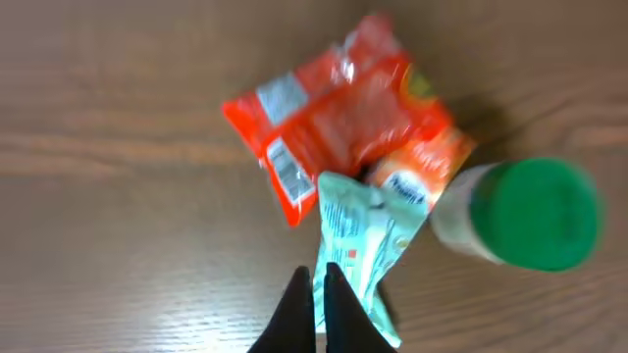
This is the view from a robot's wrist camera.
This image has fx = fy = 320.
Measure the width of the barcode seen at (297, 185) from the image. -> Measured across, the barcode seen at (297, 185) comes to 18 mm.
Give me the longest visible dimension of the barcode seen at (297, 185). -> Along its longest axis, the barcode seen at (297, 185) measures 45 mm.
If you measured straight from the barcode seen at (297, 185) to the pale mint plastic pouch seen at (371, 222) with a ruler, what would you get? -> The real-world distance between the barcode seen at (297, 185) and the pale mint plastic pouch seen at (371, 222) is approximately 56 mm.
